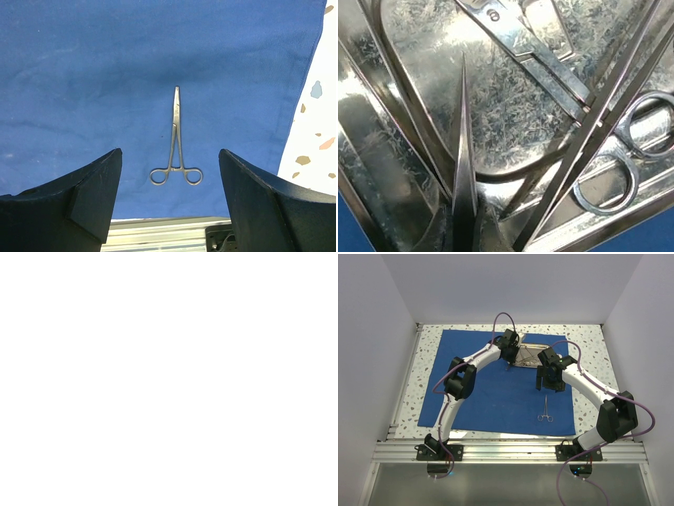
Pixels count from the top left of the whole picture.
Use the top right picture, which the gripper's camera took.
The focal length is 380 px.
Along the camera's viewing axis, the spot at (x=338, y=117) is 13.3 cm out.
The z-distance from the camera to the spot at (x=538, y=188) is 14.9 cm.
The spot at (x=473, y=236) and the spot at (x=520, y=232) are 4.6 cm apart.
